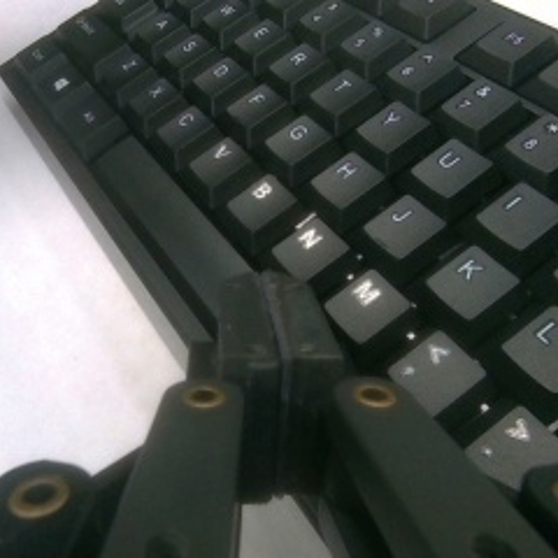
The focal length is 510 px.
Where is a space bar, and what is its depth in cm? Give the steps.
Pixel: (196, 259)
Opposite edges: (148, 249), (196, 208)
Size in pixels = √((196 − 148)² + (249 − 208)²) = 63 px
True size ≈ 1.6 cm
Depth = focal length × true size / size in pixels = 510 × 1.6 / 63 = 13.0 cm
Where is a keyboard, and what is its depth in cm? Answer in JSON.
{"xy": [410, 152], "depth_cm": 12.4}
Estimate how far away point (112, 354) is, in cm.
13.7
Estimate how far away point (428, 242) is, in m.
0.109
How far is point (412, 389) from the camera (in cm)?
9.5
